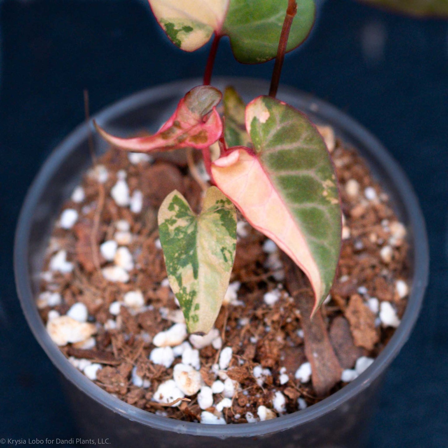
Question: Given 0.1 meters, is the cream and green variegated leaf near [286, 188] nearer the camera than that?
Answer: No.

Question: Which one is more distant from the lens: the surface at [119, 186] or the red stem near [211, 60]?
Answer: surface at [119, 186]

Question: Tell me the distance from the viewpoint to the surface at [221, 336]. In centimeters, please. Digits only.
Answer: 21.4

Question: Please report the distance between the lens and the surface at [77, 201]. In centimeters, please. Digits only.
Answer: 24.4

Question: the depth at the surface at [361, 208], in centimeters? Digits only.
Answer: 23.6

